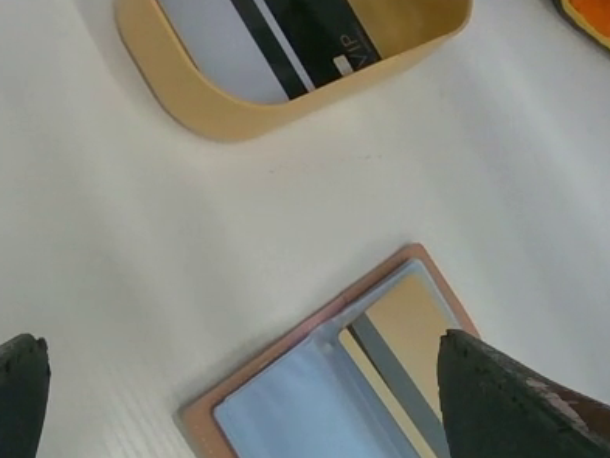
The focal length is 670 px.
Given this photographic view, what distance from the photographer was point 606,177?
1.517 feet

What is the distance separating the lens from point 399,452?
305 millimetres

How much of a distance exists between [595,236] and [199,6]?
28.5 centimetres

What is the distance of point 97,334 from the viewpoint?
0.855 ft

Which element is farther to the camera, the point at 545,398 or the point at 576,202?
the point at 576,202

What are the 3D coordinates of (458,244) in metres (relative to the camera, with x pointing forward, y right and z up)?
(0.376, 0.083, -0.009)

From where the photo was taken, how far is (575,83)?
476 mm

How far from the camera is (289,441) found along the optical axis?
28.1 centimetres

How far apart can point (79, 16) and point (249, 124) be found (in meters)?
0.091

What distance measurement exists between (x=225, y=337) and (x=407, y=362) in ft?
0.290

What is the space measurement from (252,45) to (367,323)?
141mm

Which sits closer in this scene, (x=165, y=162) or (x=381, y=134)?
(x=165, y=162)

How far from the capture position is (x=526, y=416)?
0.102 m

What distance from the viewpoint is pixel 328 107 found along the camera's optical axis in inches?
14.08

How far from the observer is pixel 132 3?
11.18 inches

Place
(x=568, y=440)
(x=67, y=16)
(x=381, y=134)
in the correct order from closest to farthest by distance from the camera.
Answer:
1. (x=568, y=440)
2. (x=67, y=16)
3. (x=381, y=134)

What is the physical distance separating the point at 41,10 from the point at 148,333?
149 mm

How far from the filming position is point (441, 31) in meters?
0.376

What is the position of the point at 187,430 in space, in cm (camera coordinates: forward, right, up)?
(26.7, -4.9, -8.3)

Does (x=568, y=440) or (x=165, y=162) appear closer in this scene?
(x=568, y=440)

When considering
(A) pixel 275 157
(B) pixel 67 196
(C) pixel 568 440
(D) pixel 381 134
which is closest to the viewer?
(C) pixel 568 440

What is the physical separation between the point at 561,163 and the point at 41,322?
1.098 ft

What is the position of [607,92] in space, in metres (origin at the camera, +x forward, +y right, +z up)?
(0.493, 0.211, 0.095)
